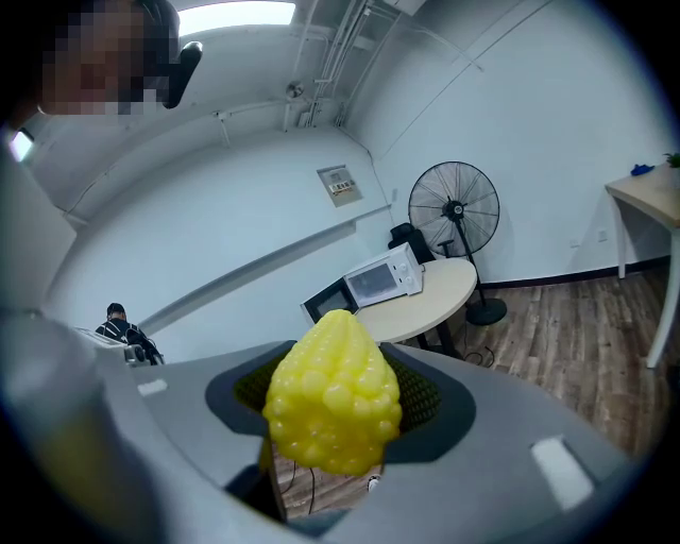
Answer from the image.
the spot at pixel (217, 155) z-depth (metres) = 1.4
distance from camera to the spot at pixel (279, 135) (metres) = 1.7
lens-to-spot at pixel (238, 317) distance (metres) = 1.5
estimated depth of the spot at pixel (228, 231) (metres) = 1.4
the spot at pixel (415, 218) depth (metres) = 1.3
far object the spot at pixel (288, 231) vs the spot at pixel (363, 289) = spot at pixel (288, 231)
